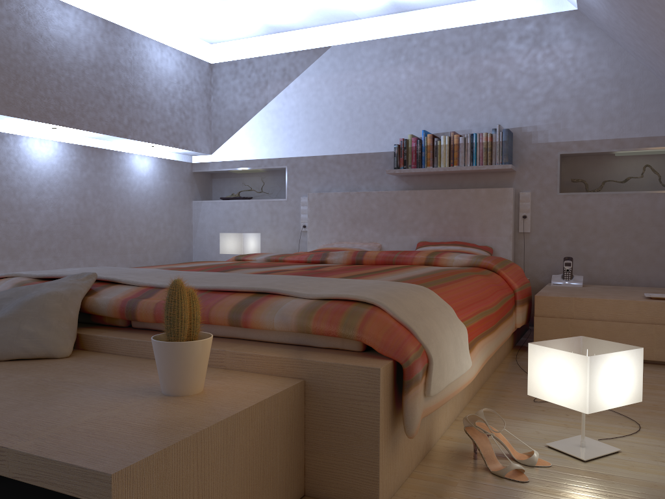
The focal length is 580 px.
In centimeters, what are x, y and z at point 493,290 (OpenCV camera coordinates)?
(75, 19, 268)

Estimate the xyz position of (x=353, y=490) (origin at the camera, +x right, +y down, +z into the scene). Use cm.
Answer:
(5, 60, 144)

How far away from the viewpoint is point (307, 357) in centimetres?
152

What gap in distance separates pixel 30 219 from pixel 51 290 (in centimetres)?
240

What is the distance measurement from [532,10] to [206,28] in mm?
2612

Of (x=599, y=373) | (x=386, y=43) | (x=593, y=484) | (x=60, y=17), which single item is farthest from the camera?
(x=386, y=43)

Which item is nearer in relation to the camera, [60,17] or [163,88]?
[60,17]

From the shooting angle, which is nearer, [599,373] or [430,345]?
[430,345]

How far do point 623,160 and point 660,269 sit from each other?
2.76ft

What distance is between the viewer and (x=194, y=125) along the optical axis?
5.09 meters

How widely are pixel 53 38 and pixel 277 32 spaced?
1850 mm

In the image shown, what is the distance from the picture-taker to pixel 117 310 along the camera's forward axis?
1.88 meters

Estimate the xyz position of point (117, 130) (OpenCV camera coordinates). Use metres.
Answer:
(-1.60, -0.89, 4.29)

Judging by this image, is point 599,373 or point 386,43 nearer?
point 599,373

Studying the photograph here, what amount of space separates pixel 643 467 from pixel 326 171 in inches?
138

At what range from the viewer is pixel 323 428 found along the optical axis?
1.47 meters

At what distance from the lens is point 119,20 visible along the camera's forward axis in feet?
14.1

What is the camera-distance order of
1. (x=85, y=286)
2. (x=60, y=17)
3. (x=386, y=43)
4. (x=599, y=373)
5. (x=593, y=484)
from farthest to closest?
(x=386, y=43)
(x=60, y=17)
(x=85, y=286)
(x=599, y=373)
(x=593, y=484)

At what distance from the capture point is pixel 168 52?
477 cm

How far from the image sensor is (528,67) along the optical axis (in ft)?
13.4

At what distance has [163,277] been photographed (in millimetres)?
2174

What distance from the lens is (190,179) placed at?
17.7ft

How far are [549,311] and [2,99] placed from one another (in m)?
3.45
